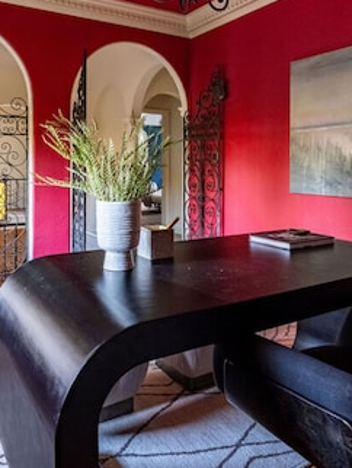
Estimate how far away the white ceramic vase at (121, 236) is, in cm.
147.6
